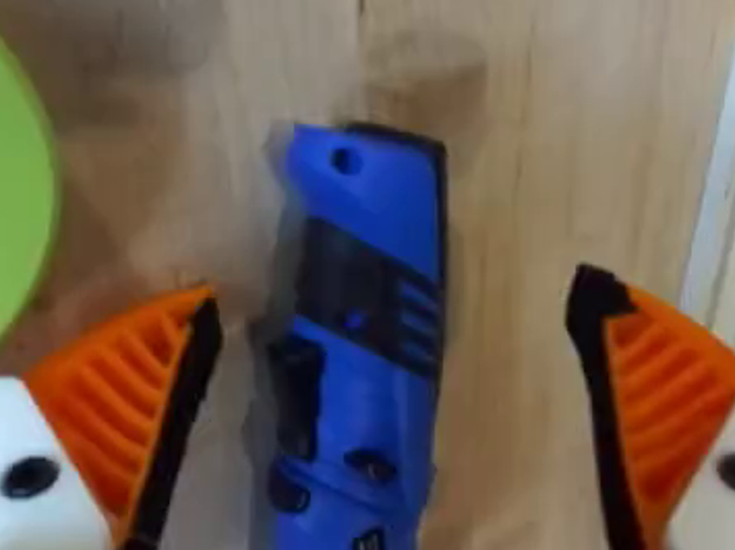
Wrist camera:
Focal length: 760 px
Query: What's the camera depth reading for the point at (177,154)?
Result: 194 millimetres
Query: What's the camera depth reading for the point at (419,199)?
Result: 194 millimetres
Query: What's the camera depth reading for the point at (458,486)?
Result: 306 millimetres
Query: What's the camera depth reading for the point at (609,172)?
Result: 309 millimetres
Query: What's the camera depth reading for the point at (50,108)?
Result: 173 millimetres
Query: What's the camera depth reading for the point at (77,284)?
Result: 187 millimetres
